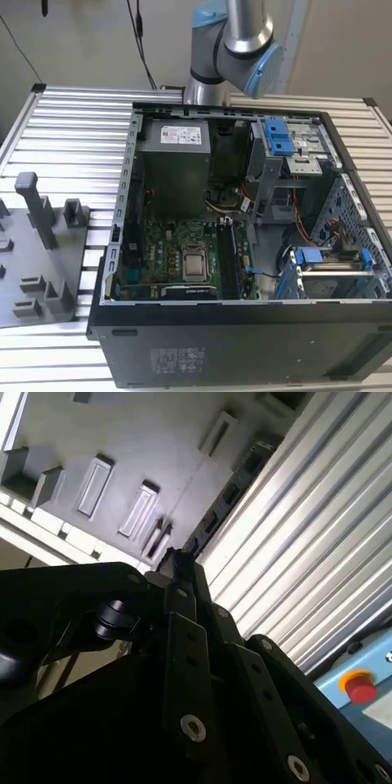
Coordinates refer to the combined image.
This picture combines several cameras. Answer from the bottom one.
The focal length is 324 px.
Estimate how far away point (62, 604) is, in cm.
8.6
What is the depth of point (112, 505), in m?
0.309
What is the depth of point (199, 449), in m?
0.283
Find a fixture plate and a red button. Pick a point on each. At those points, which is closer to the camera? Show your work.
Fixture plate: at (158, 440), depth ≈ 28.2 cm
Red button: at (358, 686), depth ≈ 33.9 cm
Comparison: 28.2 < 33.9
Closer: fixture plate
